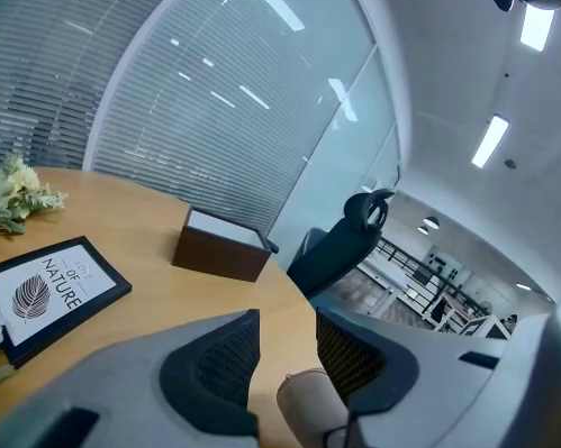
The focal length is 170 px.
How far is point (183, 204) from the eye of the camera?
1.978 feet

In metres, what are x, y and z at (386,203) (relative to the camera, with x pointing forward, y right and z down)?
(0.586, 0.403, -0.078)

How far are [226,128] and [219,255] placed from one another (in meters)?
0.609

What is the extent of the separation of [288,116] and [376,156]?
1.489 meters

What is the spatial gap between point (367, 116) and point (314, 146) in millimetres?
728

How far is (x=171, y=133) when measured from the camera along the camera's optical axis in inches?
21.64

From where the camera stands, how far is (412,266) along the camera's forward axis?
3755 millimetres

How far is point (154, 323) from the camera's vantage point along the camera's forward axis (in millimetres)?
186

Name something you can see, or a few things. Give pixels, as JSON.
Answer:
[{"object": "glasses case", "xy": [313, 416]}]

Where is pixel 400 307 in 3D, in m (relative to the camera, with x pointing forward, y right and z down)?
(2.816, 2.446, 1.690)

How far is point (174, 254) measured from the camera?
0.301 m

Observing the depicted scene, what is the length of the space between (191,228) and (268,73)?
2.597 feet

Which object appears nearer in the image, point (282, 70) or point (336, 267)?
point (336, 267)

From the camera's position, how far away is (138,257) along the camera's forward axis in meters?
0.269

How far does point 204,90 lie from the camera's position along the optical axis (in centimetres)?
53.3

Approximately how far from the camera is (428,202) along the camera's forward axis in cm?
285.7

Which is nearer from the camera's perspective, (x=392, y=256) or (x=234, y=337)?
(x=234, y=337)

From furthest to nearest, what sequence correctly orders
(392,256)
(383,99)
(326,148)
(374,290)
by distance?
1. (392,256)
2. (374,290)
3. (383,99)
4. (326,148)
